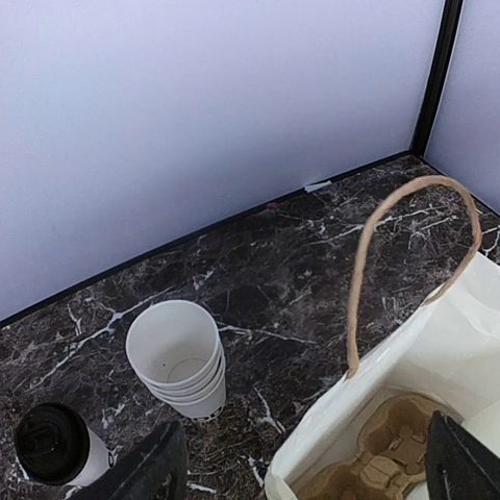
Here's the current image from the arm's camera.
Operator: which is closer to the gripper fingertips, the paper bag @ [493, 351] or the black lid @ [51, 434]?
A: the black lid B: the paper bag
Robot: B
Operator: Looking across the image horizontally, which side of the gripper fingers is the brown cup holder @ [386, 466] on?
A: right B: left
Robot: A
Operator: What vertical direction in the picture is the brown cup holder @ [386, 466] from the paper bag @ [493, 351], up or down?
A: up B: down
Robot: B
Operator: Moving forward 30 cm, would the gripper's fingertips go farther than the brown cup holder @ [386, 466]?
A: No B: Yes
Robot: B
